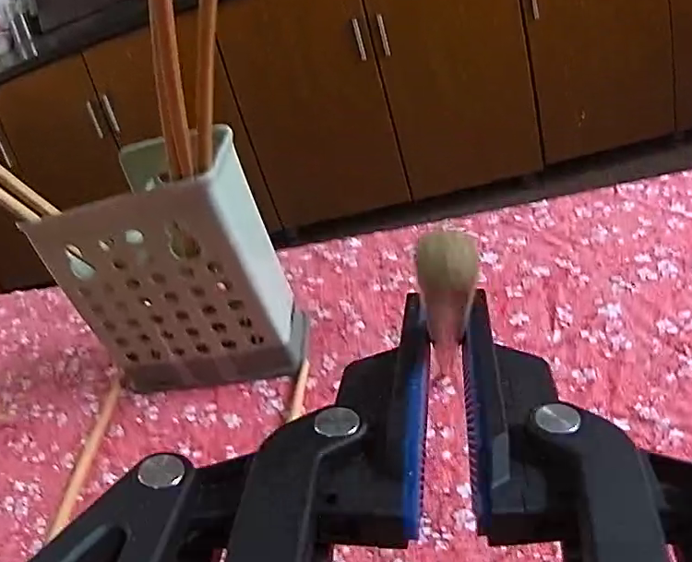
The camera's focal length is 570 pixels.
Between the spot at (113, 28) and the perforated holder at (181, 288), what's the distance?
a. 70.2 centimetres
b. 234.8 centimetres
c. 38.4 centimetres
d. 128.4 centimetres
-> d. 128.4 centimetres
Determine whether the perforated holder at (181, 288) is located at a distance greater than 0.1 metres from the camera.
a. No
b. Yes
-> b. Yes
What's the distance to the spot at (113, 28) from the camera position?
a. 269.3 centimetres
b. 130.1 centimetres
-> b. 130.1 centimetres
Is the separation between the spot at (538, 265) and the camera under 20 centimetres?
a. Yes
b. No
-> b. No
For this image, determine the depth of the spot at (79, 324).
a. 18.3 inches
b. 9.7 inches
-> a. 18.3 inches
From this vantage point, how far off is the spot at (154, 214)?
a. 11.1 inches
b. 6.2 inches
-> a. 11.1 inches
